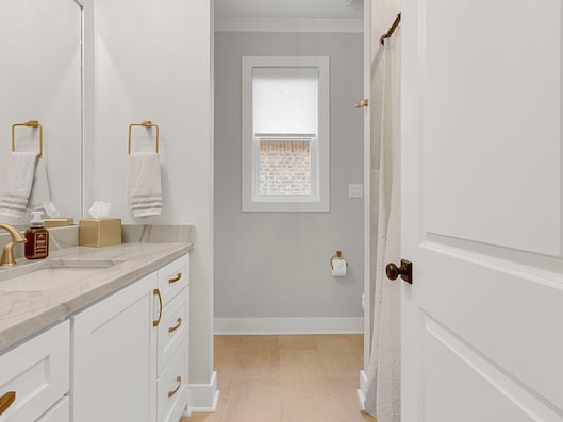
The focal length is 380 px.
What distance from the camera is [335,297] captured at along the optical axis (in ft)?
10.6

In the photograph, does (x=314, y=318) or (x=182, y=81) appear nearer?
(x=182, y=81)

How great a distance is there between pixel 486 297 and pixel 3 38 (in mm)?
1805

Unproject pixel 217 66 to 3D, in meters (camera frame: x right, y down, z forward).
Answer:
(-0.54, -1.23, 3.20)

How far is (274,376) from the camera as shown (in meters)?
2.46

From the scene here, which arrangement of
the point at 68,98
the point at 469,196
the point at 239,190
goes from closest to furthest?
the point at 469,196 → the point at 68,98 → the point at 239,190

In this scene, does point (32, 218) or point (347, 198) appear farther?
point (347, 198)

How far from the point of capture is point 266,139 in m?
3.28

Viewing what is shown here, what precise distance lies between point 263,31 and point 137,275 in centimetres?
261

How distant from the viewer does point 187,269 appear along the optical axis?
200cm

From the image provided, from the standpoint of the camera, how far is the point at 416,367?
1028mm

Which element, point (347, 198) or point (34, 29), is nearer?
point (34, 29)

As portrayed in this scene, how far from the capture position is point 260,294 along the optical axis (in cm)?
325

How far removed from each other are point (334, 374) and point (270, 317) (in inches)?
35.2

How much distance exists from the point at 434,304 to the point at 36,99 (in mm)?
1769

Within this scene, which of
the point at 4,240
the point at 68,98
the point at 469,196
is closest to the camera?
the point at 469,196

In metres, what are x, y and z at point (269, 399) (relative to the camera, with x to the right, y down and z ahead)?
(-0.07, 1.09, 2.19)

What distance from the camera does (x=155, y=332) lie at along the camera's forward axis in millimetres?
1492

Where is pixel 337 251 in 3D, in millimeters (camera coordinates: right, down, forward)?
(479, 344, 3214)

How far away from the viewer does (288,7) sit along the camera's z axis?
302 centimetres

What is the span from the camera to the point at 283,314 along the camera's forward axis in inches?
128

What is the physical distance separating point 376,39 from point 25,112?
1.65 m

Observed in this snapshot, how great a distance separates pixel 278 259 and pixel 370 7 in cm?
201
